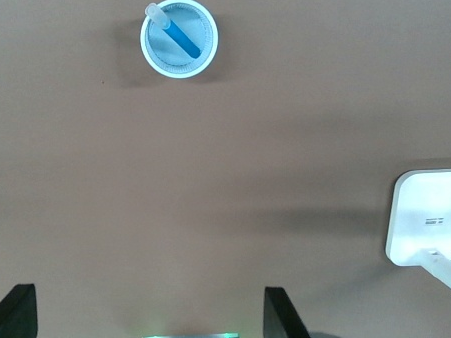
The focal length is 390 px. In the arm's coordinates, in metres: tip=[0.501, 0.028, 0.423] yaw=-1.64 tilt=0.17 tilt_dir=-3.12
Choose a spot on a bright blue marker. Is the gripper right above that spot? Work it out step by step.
Bright blue marker: at (179, 35)
Spot straight below the gripper: (164, 115)
Offset right in the picture ≈ 0.021 m
Offset up in the picture ≈ 0.113 m
Picture right, in the arm's axes = (cos(yaw), sin(yaw)) = (cos(-1.64), sin(-1.64)) = (-0.069, -0.998)
Picture up, in the arm's axes = (-sin(yaw), cos(yaw)) = (0.998, -0.069)
Move = offset right × picture right + offset up × picture up = 0.021 × (-0.069, -0.998) + 0.113 × (0.998, -0.069) = (0.111, -0.029) m
New position = tip + move = (0.501, 0.028) + (0.111, -0.029) = (0.612, -0.001) m
Distance to move = √(0.111² + (-0.029)²) = 0.115 m
Lined up (within 0.02 m)? 0.115 ≥ 0.02, so no
